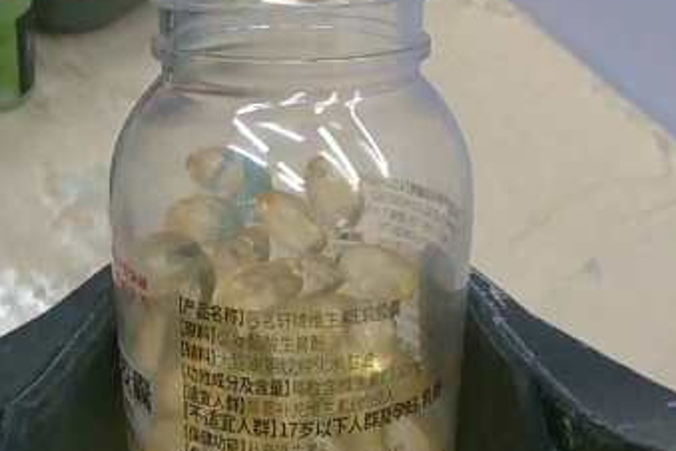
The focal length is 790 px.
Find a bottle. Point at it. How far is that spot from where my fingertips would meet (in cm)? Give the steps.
Where the fingertips would meet: at (293, 268), depth ≈ 14.9 cm
Bottle: at (292, 190), depth ≈ 8.7 cm
Forward = object depth - fingertip depth = 8.7 - 14.9 = -6.2 cm
Right of the fingertips ≈ 0.0 cm
Down from the fingertips ≈ -1.6 cm
Straight-line distance = √(forward² + right² + down²) = √((-6.2)² + 0.0² + (-1.6)²) = 6.4 cm
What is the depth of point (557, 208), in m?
0.58
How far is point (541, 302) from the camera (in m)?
0.53
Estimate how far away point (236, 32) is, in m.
0.09
